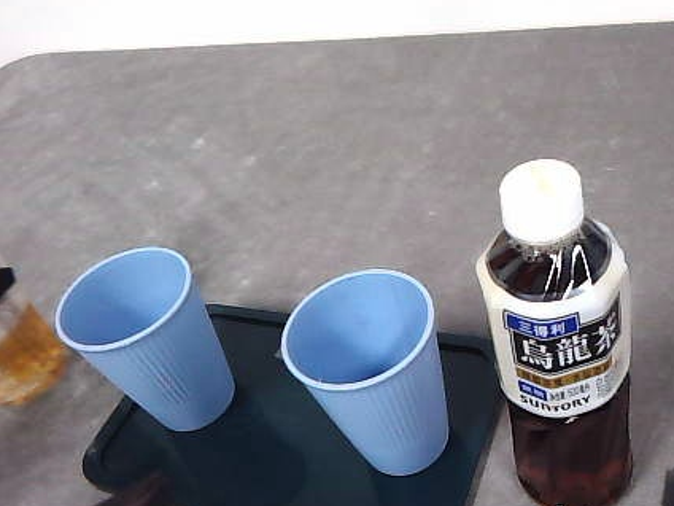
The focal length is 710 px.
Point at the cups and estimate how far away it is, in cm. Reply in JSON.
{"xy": [147, 334], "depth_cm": 40.6}
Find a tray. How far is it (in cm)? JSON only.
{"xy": [293, 500], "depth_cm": 43.4}
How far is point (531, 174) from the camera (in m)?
0.271
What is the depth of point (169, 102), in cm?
79.6
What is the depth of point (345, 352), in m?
0.425
